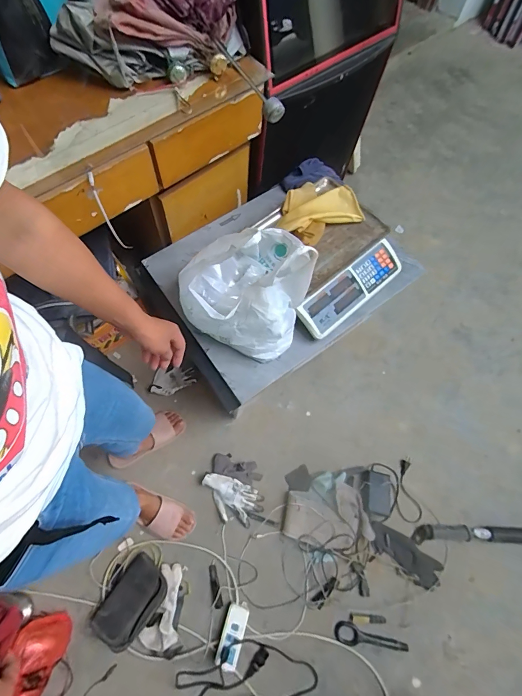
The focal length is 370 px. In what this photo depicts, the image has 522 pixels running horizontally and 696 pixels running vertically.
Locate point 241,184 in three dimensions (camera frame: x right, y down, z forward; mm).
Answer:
(-67, -532, 1129)

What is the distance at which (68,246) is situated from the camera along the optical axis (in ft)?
1.325

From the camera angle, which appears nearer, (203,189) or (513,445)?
(203,189)

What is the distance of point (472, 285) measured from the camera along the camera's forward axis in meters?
1.564

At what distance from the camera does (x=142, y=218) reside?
0.975m

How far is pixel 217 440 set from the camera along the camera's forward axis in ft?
4.208

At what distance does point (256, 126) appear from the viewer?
34.70 inches

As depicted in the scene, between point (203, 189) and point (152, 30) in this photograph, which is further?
point (203, 189)

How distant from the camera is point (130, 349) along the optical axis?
1272 millimetres

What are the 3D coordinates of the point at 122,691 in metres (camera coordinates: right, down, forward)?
(-0.390, 0.934, 1.079)

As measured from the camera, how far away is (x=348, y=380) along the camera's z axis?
1.386m

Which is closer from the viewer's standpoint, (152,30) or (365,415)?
(152,30)

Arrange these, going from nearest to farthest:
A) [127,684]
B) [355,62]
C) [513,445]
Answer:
1. [355,62]
2. [127,684]
3. [513,445]

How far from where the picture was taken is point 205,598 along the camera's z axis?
1.144 metres

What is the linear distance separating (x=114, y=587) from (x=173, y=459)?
1.254 feet

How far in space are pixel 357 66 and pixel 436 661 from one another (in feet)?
5.443

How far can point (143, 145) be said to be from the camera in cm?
72.3

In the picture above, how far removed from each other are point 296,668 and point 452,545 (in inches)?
22.94

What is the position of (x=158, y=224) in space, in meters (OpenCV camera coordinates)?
(-0.298, -0.360, 0.998)

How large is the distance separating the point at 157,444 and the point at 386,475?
29.68 inches

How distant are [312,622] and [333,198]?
3.947ft

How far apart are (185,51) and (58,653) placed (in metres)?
1.562

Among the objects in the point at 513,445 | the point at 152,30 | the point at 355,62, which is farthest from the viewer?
the point at 513,445
